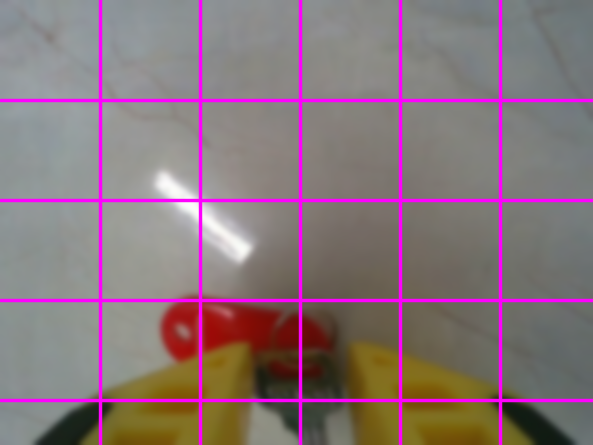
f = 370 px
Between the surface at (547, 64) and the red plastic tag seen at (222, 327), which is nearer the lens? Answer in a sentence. The surface at (547, 64) is closer to the camera.
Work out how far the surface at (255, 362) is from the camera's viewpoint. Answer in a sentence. Its depth is about 9.6 centimeters.
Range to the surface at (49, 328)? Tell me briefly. Around 11.4 centimeters.
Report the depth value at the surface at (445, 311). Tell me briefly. Approximately 8.7 centimeters.
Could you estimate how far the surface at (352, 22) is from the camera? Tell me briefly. 7.8 centimeters.
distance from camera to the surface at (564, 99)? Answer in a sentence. I'd say 7.3 centimeters.
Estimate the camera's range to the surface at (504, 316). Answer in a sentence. It's roughly 8.4 centimeters from the lens.
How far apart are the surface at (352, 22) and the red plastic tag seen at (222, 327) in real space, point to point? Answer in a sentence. That's roughly 8.1 centimeters.
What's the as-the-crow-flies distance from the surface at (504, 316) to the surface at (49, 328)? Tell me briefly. 13.0 centimeters
